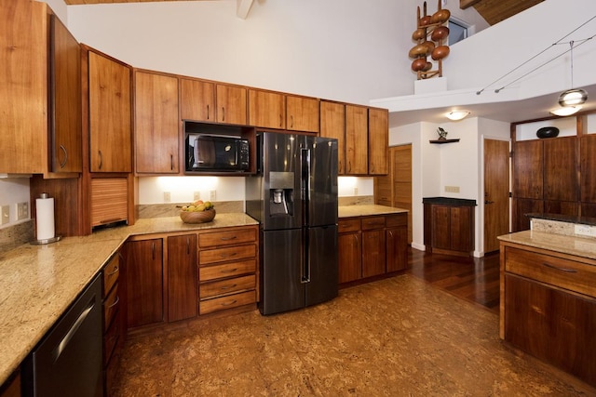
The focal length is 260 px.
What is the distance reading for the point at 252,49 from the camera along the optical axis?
3213 mm

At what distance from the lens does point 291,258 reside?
264 cm

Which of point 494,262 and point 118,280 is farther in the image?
point 494,262

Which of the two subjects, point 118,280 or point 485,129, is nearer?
point 118,280

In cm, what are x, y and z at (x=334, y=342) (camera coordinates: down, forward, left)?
(123, 217, -31)

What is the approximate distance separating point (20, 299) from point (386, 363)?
2155 mm

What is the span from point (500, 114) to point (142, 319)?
19.0ft

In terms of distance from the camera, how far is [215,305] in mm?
2447

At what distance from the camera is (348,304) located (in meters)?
2.84

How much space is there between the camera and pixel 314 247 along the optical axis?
9.03 ft

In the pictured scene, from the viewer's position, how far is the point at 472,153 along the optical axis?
14.6ft

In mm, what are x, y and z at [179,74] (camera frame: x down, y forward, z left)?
(-1268, 2615, 1215)

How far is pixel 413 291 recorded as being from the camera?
315 cm

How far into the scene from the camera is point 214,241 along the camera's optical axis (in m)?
2.42

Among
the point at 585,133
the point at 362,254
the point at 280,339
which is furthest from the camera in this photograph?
the point at 585,133

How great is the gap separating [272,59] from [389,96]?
6.95 ft

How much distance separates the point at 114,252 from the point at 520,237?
2.99 meters

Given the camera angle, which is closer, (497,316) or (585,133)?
(497,316)

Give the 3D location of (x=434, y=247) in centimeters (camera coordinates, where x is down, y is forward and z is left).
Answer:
(91, 471, -252)

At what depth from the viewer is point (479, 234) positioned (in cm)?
447

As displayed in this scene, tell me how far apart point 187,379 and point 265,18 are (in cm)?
392

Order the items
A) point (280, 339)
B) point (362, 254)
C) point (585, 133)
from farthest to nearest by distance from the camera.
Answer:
point (585, 133) → point (362, 254) → point (280, 339)

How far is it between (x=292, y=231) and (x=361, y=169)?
1581 millimetres
